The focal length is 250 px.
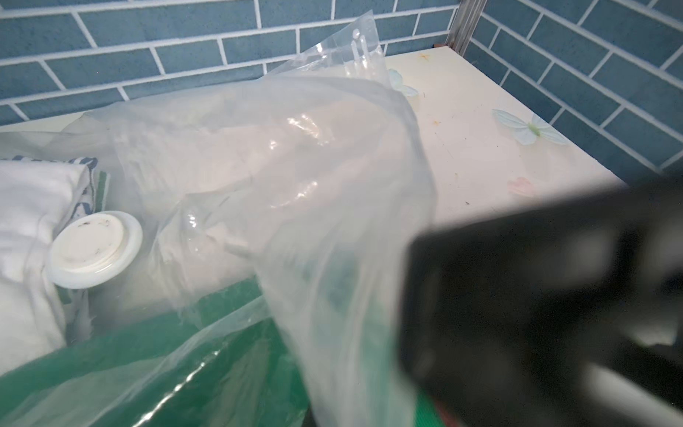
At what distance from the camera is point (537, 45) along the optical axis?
432 mm

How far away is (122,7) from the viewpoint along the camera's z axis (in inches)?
11.63

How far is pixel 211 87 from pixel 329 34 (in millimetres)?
210

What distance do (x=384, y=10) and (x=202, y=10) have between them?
0.925 ft

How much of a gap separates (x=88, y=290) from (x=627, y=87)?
671 millimetres

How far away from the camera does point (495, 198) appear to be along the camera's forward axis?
0.30m

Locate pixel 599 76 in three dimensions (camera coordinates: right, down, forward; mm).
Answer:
(391, -195, 384)

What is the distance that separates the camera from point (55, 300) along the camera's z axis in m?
0.17

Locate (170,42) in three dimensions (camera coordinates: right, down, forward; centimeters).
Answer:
(-23.6, -22.0, 34.1)

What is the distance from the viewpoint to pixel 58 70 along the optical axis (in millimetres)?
304

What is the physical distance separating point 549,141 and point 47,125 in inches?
26.27

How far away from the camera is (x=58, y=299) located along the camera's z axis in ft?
0.58

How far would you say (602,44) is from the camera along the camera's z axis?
0.37m

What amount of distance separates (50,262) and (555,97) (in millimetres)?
683

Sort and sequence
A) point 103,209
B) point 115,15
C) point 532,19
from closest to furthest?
1. point 103,209
2. point 115,15
3. point 532,19

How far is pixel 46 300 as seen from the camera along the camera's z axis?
0.570 feet

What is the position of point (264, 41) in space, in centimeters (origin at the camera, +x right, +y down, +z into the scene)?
(-12.0, -25.1, 38.9)

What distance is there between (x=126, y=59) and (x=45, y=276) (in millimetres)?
286

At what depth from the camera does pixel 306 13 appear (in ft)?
1.26

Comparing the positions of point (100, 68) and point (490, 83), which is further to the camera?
point (490, 83)

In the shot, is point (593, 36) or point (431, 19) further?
point (431, 19)

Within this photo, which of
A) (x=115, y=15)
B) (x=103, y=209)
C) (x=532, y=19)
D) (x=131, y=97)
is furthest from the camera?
(x=532, y=19)

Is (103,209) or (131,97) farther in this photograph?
(131,97)
